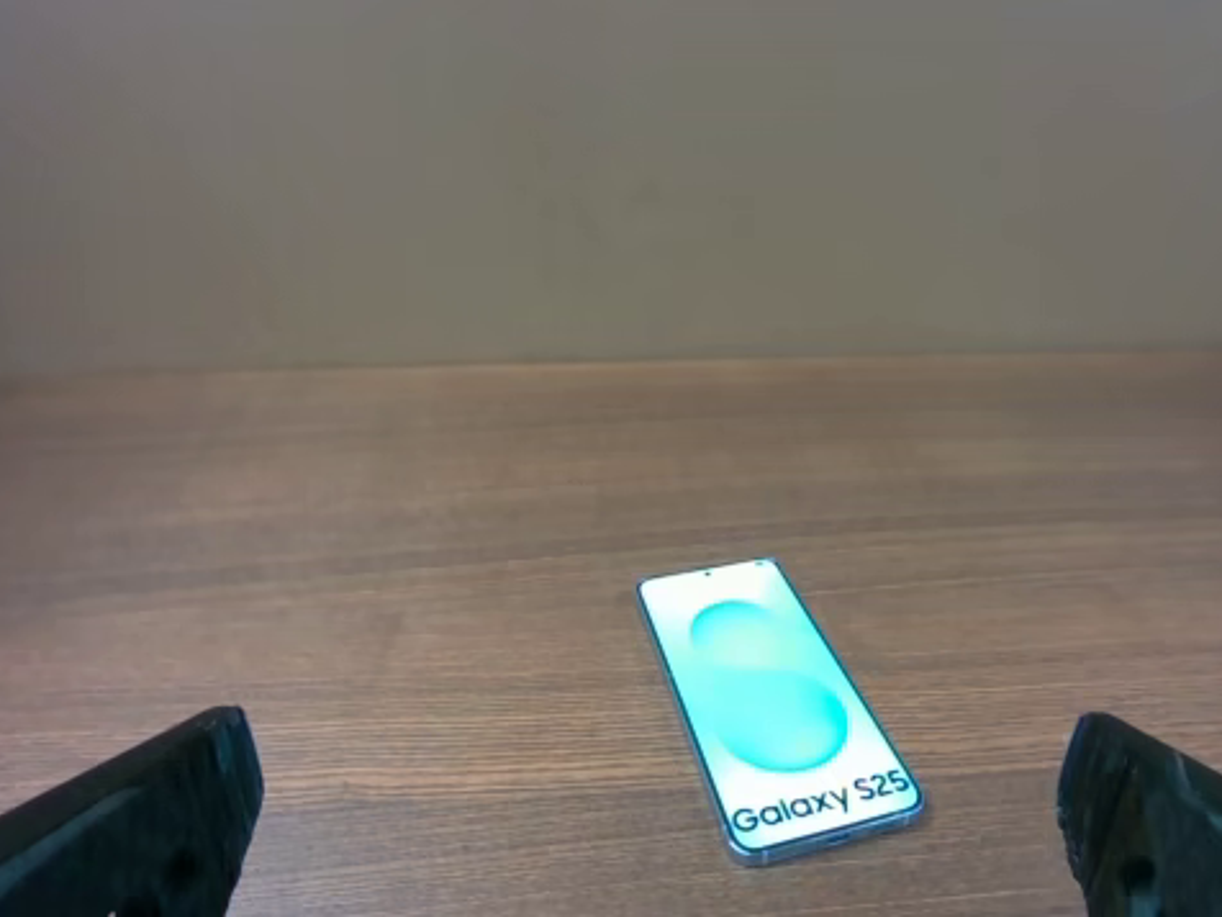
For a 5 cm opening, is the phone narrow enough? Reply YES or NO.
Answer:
NO
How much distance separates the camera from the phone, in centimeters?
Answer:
It's about 28.5 cm away.
